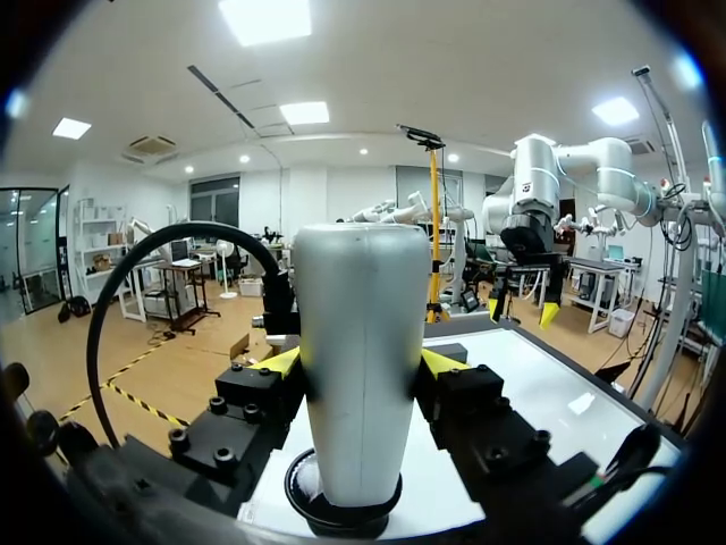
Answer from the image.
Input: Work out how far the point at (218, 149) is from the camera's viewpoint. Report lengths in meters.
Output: Estimated at 3.348 meters.
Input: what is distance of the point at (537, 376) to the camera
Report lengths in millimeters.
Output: About 351 millimeters.
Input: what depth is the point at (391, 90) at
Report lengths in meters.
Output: 2.180 meters or so.
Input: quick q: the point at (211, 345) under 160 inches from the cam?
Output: Yes.
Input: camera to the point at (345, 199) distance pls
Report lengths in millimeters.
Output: I'd say 5026 millimeters.
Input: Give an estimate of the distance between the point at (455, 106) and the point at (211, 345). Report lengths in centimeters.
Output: roughly 384.7 centimeters
